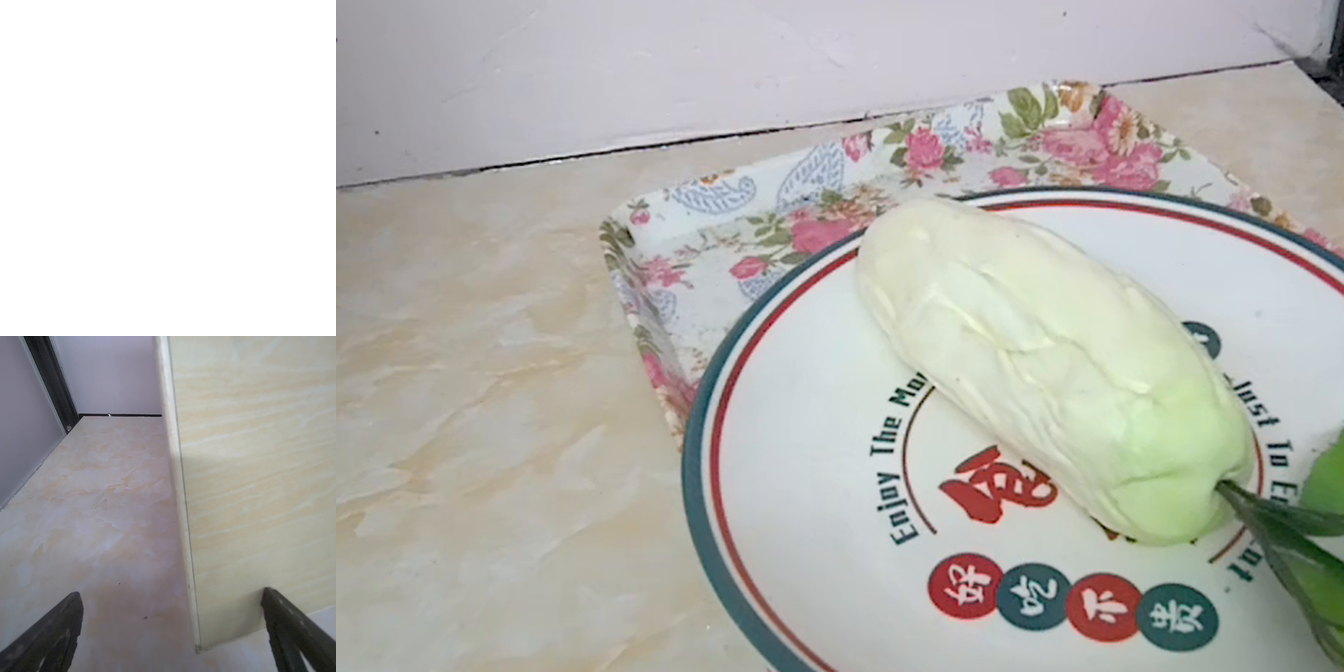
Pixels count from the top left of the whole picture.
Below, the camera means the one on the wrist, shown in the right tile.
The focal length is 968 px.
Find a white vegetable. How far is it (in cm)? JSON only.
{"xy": [1036, 359], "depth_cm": 24.2}
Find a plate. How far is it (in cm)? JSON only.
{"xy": [795, 542], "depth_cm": 24.0}
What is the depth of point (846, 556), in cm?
24.0
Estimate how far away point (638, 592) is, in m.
0.251
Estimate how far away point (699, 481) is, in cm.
24.4
